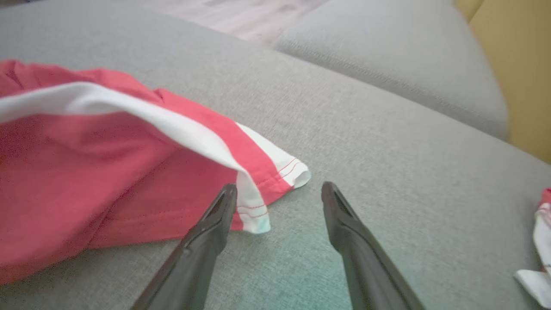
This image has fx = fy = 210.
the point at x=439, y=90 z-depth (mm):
412
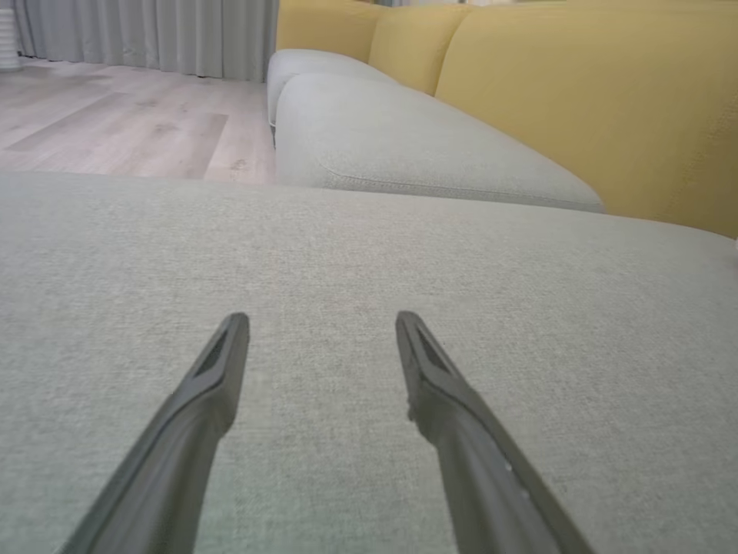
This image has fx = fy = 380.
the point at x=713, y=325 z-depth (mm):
288
